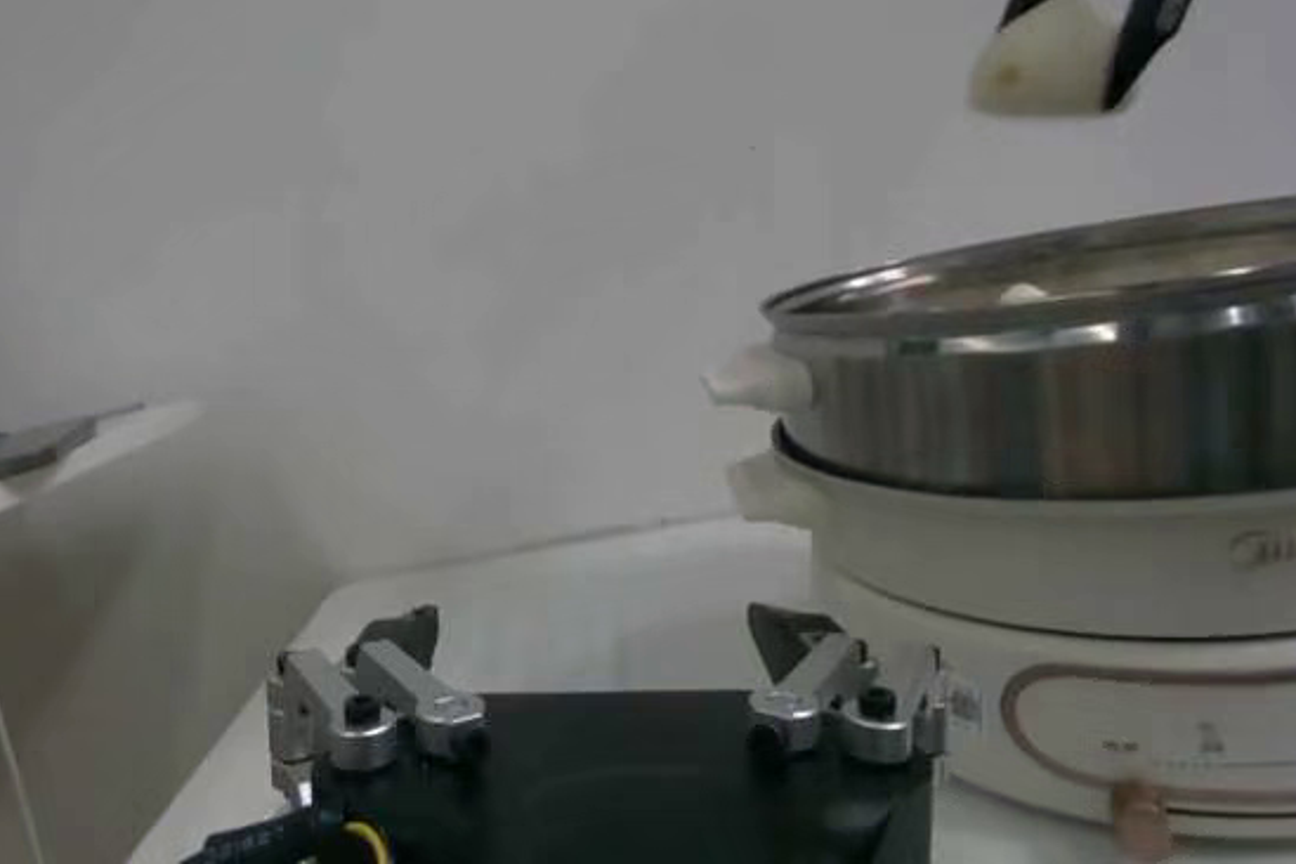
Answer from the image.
Q: Could you tell me whether the handle at pixel <766, 383> would fit into a gap 2 centimetres wide? Yes or no?
A: No
Q: What's the distance from my viewpoint to the handle at pixel <766, 383>? Answer in centimeters.
A: 36 centimetres
